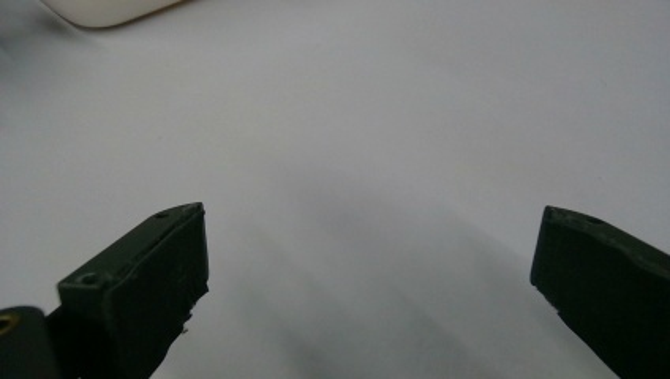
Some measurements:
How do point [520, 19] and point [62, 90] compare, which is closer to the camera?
point [62, 90]
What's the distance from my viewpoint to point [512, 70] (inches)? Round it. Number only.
9
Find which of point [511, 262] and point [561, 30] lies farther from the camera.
point [561, 30]
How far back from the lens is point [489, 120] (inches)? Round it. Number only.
7
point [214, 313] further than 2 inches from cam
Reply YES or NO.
YES
